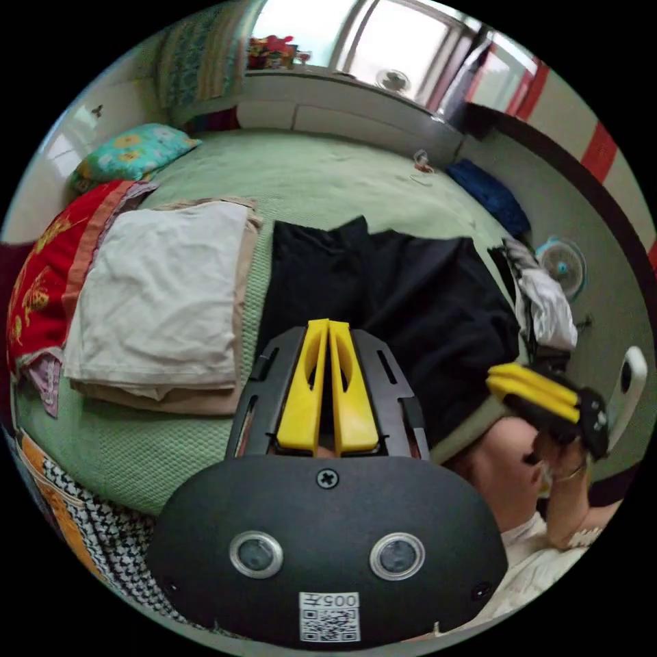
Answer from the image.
[request] Which one is deeper in the image, the black t-shirt seen at 410,294 or the green bedspread seen at 308,171? Return JSON.
[reply] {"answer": "green bedspread"}
[request] For this image, is pixel 420,176 less than 50 centimeters away from the camera? Return JSON.
[reply] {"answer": false}
[request] Guess how far pixel 478,267 is from the lens. (Unit: centimetres) Round it. Return JSON.
[reply] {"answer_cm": 42}
[request] What is the distance between the black t-shirt seen at 410,294 and the green bedspread seen at 308,171, measured point to point? (Unit: centimetres) Round it. Return JSON.
[reply] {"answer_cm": 52}
